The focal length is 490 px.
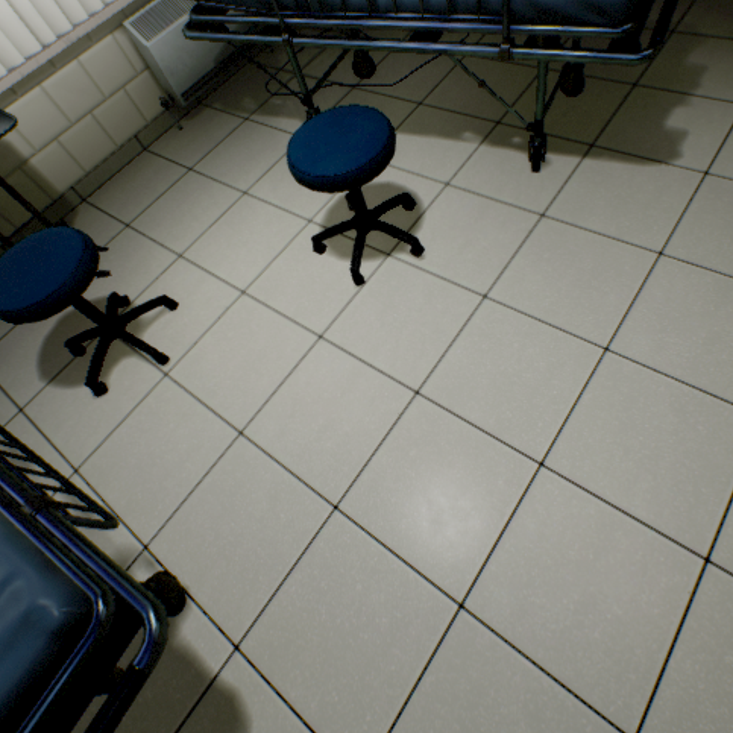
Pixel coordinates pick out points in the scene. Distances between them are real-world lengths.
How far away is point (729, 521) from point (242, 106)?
10.8ft

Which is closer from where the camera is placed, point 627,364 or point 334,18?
point 627,364

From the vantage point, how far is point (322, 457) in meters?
1.82

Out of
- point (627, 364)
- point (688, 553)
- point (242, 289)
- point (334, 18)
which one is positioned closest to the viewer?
point (688, 553)

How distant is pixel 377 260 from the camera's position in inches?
86.4

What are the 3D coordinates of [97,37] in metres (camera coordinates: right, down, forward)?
(-1.49, -1.83, 2.60)

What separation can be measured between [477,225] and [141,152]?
2282mm

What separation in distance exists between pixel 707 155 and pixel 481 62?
1.38 meters

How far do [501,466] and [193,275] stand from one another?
1.73 meters

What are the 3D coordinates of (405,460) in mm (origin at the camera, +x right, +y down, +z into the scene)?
(141, 323, 1738)

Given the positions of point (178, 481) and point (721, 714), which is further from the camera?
point (178, 481)

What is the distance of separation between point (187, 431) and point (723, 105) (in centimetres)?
283

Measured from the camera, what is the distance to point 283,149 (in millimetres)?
2752

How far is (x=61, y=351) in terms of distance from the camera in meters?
2.39

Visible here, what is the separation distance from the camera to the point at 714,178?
1966 mm

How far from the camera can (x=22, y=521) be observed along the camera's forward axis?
1139mm

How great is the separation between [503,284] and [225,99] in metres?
2.42

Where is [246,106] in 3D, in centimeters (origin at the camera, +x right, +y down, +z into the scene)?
(-78, -170, 306)

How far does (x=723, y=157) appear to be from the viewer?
2.00m

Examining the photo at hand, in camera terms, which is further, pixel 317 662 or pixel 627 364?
pixel 627 364

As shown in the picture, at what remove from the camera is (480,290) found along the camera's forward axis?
6.52 ft

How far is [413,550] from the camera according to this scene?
1.60m

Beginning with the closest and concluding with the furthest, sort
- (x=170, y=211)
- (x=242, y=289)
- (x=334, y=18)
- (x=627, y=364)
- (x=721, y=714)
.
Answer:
(x=721, y=714)
(x=627, y=364)
(x=334, y=18)
(x=242, y=289)
(x=170, y=211)
